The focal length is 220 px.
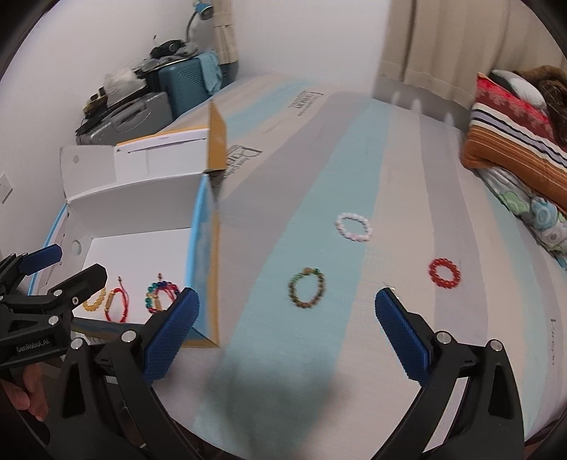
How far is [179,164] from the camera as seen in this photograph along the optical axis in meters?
0.509

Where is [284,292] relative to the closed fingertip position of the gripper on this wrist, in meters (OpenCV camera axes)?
(-0.006, 0.059, 0.193)

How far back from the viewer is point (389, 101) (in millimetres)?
942

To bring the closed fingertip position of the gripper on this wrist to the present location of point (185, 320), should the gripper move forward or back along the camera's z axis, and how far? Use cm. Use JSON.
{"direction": "back", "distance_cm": 4.2}

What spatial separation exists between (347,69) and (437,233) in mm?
1005

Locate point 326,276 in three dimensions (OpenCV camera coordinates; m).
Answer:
(0.062, 0.076, 0.342)

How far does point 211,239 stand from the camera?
12.84 inches

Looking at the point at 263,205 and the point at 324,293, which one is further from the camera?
the point at 263,205

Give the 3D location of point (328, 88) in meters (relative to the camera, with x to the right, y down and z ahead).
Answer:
(0.216, -0.758, 0.983)

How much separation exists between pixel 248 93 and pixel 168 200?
2.882 feet

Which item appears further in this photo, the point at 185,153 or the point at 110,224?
the point at 185,153

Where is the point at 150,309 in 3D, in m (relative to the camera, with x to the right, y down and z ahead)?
(-0.218, 0.127, 0.279)

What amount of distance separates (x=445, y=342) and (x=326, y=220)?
373mm

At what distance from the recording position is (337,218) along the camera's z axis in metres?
0.424

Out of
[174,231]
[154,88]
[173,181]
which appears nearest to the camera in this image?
[173,181]

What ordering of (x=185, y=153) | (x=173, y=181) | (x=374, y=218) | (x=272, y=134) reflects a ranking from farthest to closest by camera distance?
(x=272, y=134), (x=185, y=153), (x=374, y=218), (x=173, y=181)

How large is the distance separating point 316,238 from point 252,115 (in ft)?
2.157

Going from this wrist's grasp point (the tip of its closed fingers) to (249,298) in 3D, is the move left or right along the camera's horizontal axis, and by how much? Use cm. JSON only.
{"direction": "left", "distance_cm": 5.9}

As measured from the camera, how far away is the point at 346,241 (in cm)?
39.1

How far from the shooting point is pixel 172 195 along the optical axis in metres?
0.327

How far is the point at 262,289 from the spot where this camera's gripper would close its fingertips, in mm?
207

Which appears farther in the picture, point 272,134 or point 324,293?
point 272,134

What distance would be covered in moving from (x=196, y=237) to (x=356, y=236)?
0.283 meters

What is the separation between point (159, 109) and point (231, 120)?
0.439 metres

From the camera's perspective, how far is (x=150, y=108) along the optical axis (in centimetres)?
76.2

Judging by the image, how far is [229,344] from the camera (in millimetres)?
265

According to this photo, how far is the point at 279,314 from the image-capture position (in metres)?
0.299
